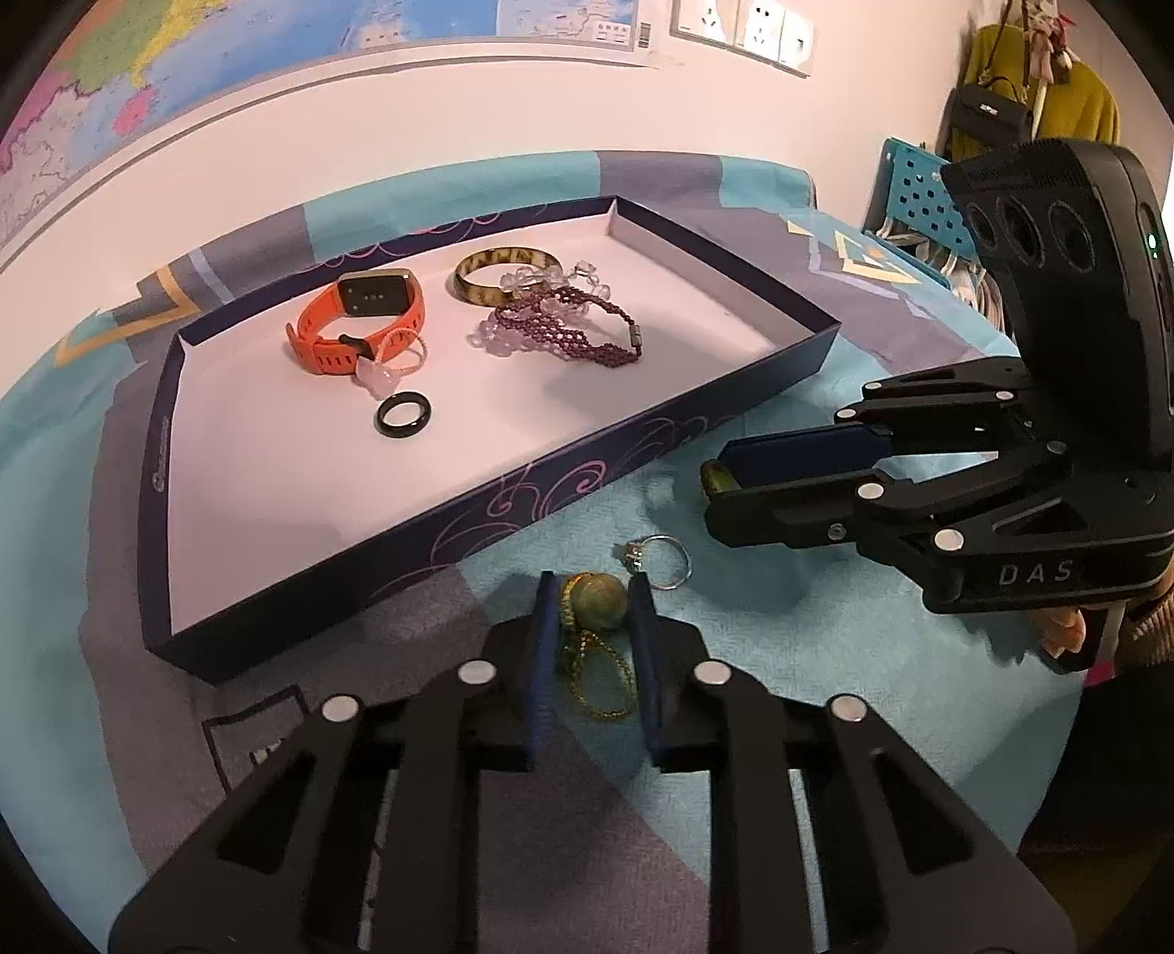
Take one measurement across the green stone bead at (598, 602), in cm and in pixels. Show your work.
Actual span ≈ 1.6 cm
Opposite edges: (598, 573), (598, 631)
Span in the image = 631 - 573 = 58 px
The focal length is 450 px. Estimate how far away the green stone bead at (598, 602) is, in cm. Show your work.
Depth = focal length · actual span / span in the image = 450 · 1.6 / 58 = 12.4 cm
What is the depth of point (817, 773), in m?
0.06
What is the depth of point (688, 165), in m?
0.39
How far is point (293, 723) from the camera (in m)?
0.09
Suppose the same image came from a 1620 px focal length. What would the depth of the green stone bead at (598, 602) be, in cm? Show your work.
Depth = focal length · actual span / span in the image = 1620 · 1.6 / 58 = 44.7 cm
